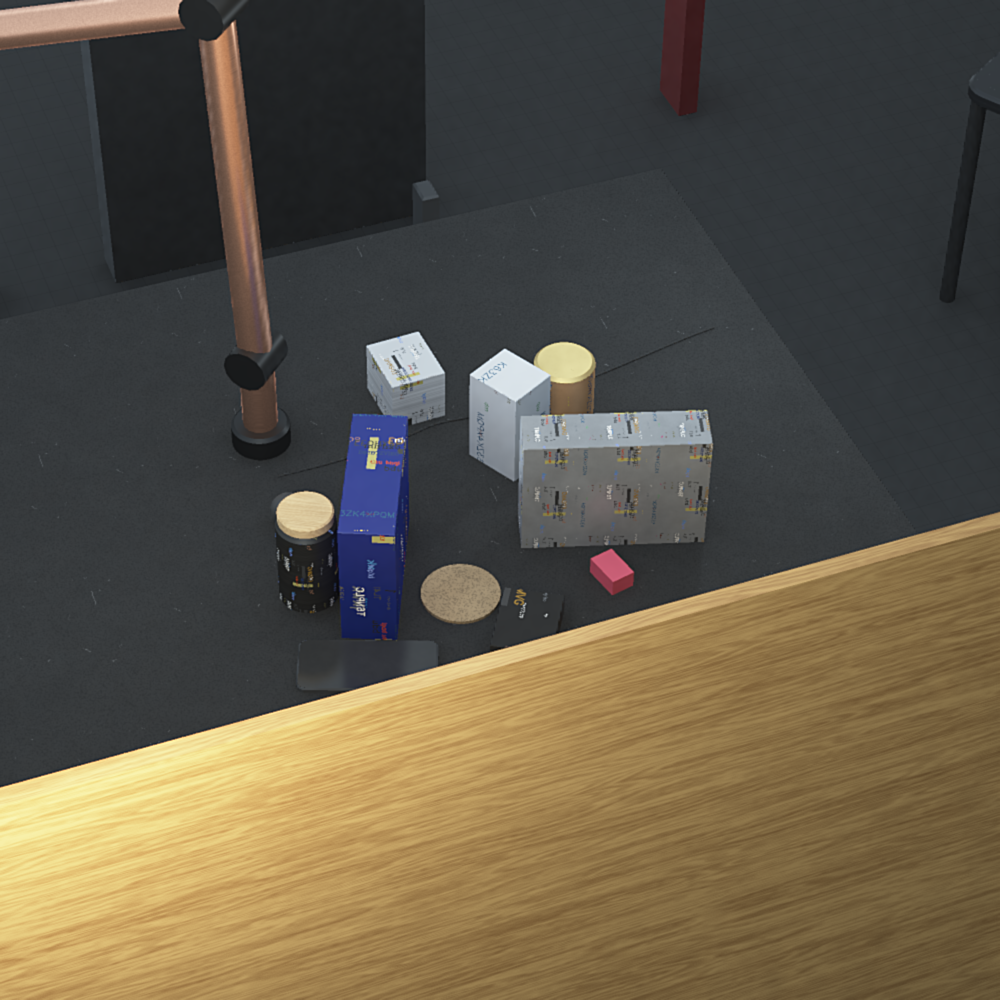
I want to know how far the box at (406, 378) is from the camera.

10.8 ft

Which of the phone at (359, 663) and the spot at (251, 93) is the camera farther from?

the spot at (251, 93)

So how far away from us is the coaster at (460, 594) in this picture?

10.3 ft

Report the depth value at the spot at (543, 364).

10.7 ft

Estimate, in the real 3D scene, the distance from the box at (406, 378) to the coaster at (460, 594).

1.0 ft

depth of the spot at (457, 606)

10.2 ft

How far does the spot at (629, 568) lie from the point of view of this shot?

10.3 ft

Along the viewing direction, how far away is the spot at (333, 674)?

10.0 ft

